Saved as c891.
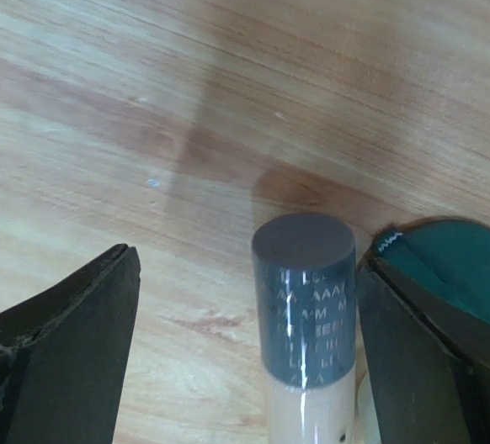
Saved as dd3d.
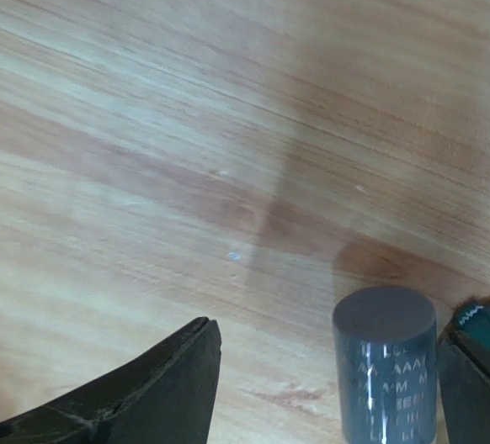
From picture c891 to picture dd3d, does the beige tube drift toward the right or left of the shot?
right
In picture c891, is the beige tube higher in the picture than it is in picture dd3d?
yes
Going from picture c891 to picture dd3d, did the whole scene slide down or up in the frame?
down
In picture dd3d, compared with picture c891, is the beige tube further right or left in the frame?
right
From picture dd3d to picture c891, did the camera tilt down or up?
down
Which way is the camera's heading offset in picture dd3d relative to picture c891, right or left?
left
